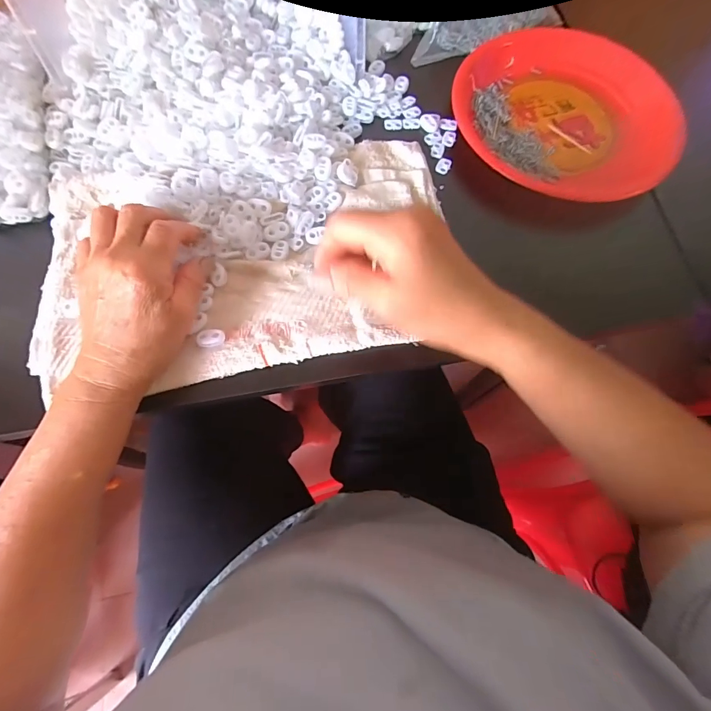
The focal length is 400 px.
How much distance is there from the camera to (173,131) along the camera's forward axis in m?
0.362

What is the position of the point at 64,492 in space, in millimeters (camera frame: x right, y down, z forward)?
(-186, 88, 255)

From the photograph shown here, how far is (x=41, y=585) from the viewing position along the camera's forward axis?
0.804 ft

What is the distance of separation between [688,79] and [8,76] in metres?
0.836

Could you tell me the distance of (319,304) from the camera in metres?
0.338

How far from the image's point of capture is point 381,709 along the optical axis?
183mm

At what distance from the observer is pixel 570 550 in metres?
0.559

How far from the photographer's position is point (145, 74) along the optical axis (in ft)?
1.279

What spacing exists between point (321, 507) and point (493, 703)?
27.4 centimetres

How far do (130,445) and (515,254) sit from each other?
1.998ft

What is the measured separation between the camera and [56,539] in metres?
0.252

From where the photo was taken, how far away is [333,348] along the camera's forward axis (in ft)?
1.060

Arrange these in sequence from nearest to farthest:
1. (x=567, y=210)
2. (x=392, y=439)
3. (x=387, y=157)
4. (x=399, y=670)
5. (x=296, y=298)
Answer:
(x=399, y=670)
(x=296, y=298)
(x=387, y=157)
(x=567, y=210)
(x=392, y=439)

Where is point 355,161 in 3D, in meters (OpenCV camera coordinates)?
(0.000, -0.188, 0.386)

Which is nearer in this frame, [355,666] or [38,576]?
[355,666]

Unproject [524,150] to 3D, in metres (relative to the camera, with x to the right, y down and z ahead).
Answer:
(0.171, -0.208, 0.404)

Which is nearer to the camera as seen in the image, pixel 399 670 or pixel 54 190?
pixel 399 670

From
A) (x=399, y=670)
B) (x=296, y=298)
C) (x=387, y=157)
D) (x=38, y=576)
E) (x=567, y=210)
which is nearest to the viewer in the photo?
(x=399, y=670)

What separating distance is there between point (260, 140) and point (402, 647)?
15.56 inches

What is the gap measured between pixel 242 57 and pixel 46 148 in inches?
8.21

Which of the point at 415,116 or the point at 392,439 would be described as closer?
the point at 415,116

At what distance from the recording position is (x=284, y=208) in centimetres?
35.5

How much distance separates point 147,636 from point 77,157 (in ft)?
1.549
